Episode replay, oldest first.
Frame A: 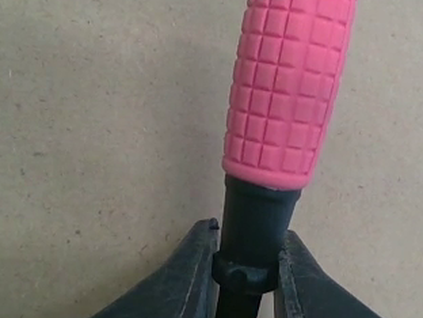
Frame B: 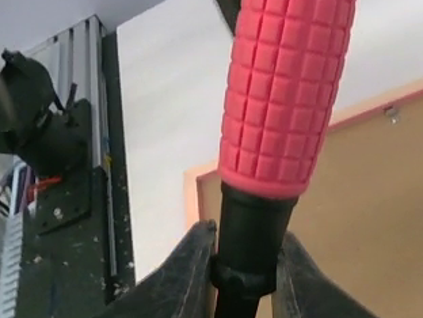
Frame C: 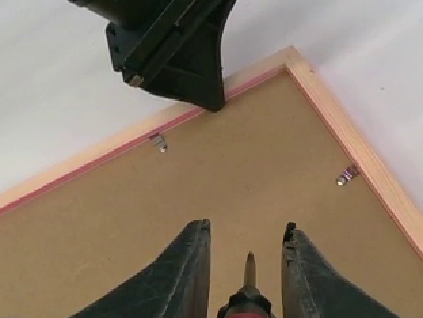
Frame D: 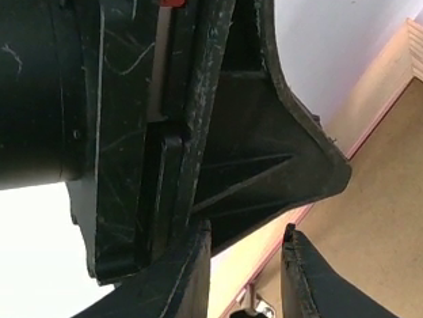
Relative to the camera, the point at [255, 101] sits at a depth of 143 mm.
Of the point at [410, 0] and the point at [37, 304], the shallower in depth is the point at [410, 0].
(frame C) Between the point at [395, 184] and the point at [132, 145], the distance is 199 mm.
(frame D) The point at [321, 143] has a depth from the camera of 170 mm.
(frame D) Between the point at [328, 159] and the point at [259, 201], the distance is 28 mm.
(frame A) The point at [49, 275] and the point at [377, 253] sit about 123 mm from each other.
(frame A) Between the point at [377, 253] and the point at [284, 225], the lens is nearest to the point at [284, 225].
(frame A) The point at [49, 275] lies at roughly 134 mm from the camera.
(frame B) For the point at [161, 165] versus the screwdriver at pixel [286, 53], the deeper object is the point at [161, 165].
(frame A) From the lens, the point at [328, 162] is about 193 mm away.
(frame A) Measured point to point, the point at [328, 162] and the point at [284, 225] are 86 mm apart.
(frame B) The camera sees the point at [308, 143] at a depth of 105 mm.
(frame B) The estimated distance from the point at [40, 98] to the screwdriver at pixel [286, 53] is 507 mm.
